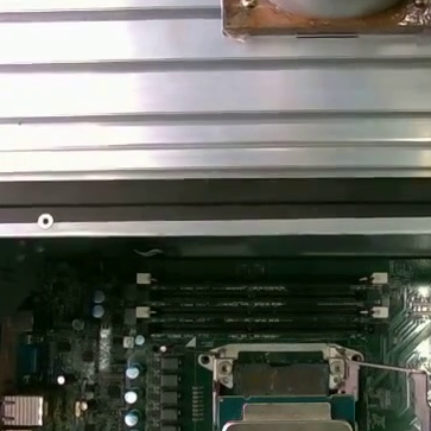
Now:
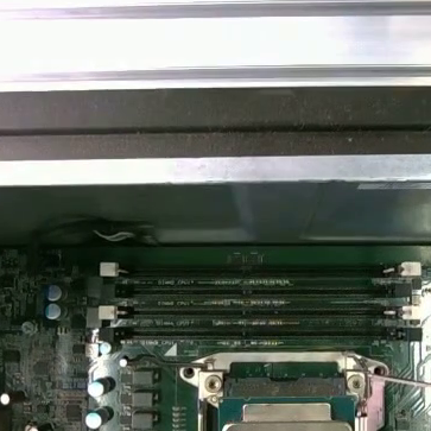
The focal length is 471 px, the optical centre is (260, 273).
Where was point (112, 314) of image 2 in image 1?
[146, 313]
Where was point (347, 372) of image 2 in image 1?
[330, 359]
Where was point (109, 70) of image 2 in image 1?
[138, 114]
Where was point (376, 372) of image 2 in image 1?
[353, 359]
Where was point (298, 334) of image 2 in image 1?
[292, 329]
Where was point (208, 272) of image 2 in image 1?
[220, 280]
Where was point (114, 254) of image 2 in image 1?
[146, 266]
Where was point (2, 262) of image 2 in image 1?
[56, 272]
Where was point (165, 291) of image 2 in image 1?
[186, 295]
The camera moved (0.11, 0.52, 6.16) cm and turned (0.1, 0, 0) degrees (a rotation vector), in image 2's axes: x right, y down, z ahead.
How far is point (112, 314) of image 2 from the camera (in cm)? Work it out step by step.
In image 1: (146, 313)
Lens distortion: small
With the camera's turn undone = (146, 313) rotated by (-0.1, 0, 0) degrees = (146, 314)
Shift in x = 146 - 112 = 34 px
Pixels from centre = 146 - 260 = -114 px
Depth = (focal length * move right - pixels from centre * move ahead) / shift = (471 * 0.11 - (-114) * 6.16) / 34 = (51.81 - (-702.24)) / 34 = 754.05 / 34 = 22.2 cm
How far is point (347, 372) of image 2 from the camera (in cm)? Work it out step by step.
In image 1: (330, 359)
Lens distortion: small
With the camera's turn undone = (330, 359) rotated by (-0.1, 0, 0) degrees = (330, 360)
Shift in x = 330 - 347 = -17 px
Pixels from centre = 330 - 260 = 70 px
Depth = (focal length * move right - pixels from centre * move ahead) / shift = (471 * 0.11 - 70 * 6.16) / (-17) = (51.81 - 431.2) / (-17) = -379.39 / (-17) = 22.3 cm
